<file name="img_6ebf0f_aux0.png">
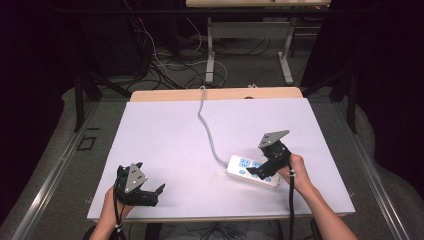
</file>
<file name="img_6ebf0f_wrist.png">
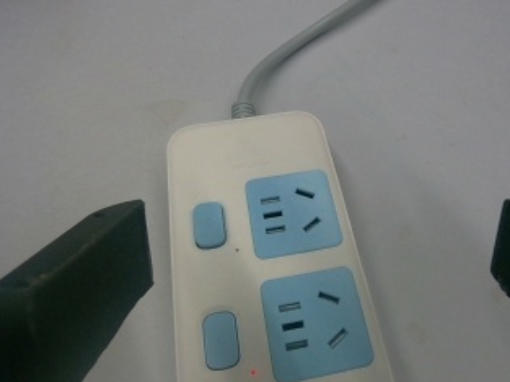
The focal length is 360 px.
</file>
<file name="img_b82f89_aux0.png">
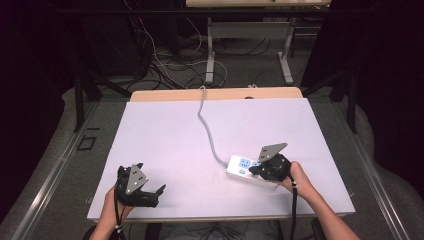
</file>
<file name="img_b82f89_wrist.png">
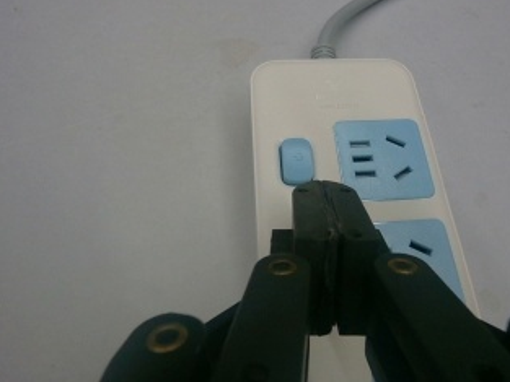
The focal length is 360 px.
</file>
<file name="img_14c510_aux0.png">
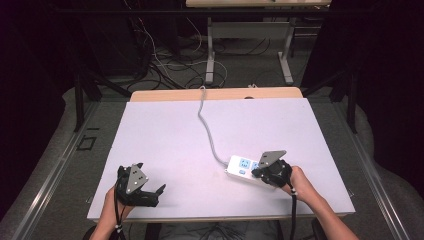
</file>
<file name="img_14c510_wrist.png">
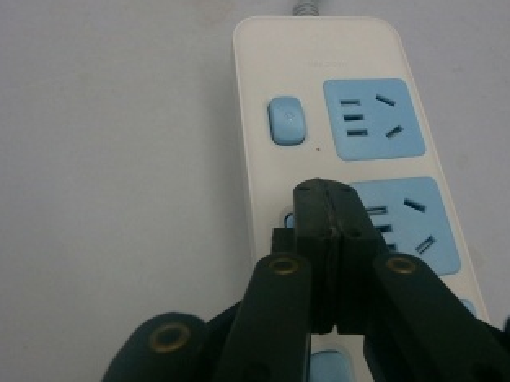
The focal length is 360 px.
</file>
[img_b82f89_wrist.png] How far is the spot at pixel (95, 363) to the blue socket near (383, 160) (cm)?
About 12.8 cm apart.
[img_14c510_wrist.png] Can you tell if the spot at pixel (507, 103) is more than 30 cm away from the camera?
no
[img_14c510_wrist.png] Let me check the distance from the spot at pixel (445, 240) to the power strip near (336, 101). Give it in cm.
They're about 6.1 cm apart.
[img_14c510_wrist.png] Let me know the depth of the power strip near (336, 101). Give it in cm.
Somewhere near 12.7 cm.
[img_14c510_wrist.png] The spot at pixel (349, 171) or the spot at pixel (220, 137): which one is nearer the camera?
I'd say the spot at pixel (349, 171).
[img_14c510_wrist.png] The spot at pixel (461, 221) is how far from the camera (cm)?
Somewhere near 14.4 cm.
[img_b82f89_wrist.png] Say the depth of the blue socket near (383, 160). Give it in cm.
I'd say 12.8 cm.
